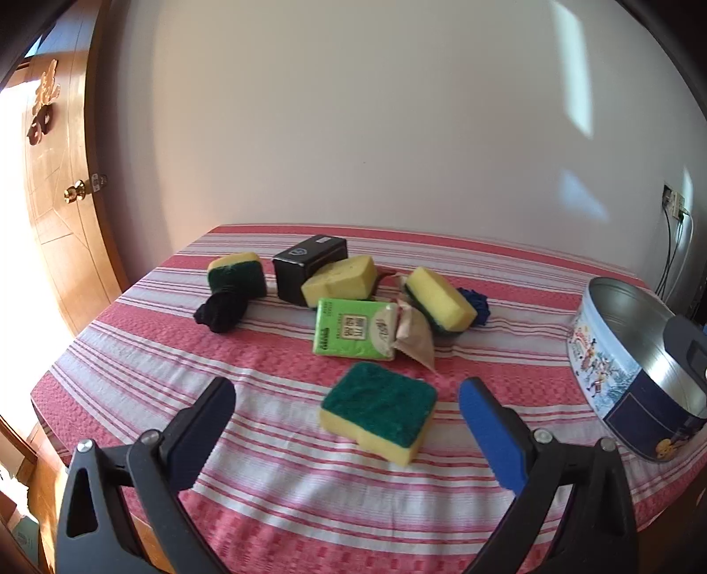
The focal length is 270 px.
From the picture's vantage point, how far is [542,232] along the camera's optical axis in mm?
487

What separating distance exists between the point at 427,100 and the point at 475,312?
1.392 feet

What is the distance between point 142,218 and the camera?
25.38 inches

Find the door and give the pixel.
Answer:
[58,186]

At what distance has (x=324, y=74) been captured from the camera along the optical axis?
15.56 inches

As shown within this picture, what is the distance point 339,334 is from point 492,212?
469 millimetres

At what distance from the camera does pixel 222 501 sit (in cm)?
12.6

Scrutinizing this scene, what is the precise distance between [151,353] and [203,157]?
0.520 metres

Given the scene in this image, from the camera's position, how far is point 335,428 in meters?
0.167

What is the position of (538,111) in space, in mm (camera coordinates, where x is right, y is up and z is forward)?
(394, 392, 343)

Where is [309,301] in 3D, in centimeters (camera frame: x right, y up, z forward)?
(-3.7, 0.1, 27.4)

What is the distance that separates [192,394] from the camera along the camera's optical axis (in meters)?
0.199

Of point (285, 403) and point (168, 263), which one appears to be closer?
point (285, 403)

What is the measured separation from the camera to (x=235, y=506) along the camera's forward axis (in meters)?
0.124

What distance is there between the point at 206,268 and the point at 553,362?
502mm

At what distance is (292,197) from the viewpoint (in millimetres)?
557

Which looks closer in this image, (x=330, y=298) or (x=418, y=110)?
(x=330, y=298)
